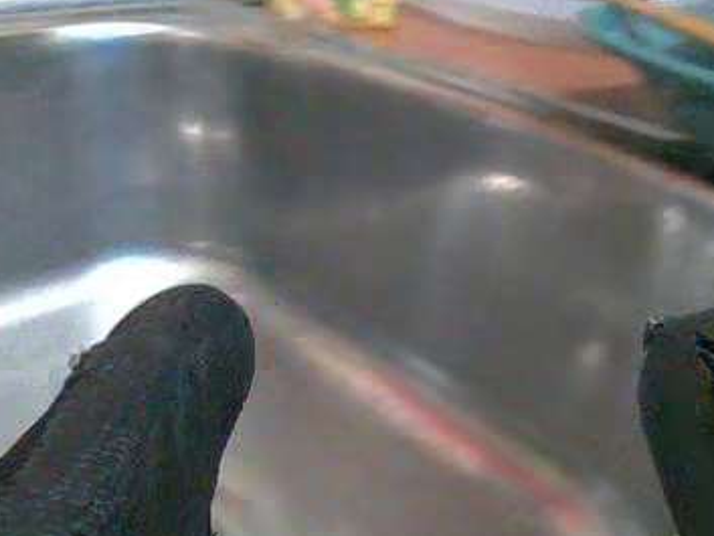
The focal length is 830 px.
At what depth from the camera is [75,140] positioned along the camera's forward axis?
0.426 metres

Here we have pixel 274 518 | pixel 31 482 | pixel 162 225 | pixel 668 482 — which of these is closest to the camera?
pixel 31 482

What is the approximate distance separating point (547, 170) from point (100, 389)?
26.4 centimetres

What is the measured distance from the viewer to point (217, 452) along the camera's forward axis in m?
0.095

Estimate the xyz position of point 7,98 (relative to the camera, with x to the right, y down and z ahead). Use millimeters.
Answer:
(-169, -82, 399)

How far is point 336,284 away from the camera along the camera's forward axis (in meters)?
0.426

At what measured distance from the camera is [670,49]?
0.273m

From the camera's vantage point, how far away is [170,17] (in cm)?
44.6

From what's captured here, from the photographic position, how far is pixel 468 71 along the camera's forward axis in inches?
14.98

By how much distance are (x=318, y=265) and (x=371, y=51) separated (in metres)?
0.113

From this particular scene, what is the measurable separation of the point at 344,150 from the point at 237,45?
0.084m

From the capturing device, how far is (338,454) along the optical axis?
37.2cm

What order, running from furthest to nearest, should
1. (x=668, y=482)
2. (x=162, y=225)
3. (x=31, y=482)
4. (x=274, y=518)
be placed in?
1. (x=162, y=225)
2. (x=274, y=518)
3. (x=668, y=482)
4. (x=31, y=482)

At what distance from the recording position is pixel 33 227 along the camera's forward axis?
428 mm

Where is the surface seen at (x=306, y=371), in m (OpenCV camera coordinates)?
(-0.026, 0.053, 0.417)

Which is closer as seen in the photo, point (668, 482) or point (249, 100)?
point (668, 482)

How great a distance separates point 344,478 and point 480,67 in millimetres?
214

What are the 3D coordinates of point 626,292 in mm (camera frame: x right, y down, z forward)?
(95, 9, 287)

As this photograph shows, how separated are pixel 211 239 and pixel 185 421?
392mm

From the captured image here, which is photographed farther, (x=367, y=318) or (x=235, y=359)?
(x=367, y=318)

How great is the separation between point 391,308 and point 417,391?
0.042 m

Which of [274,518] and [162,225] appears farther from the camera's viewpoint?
[162,225]

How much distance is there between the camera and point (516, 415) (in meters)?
0.355
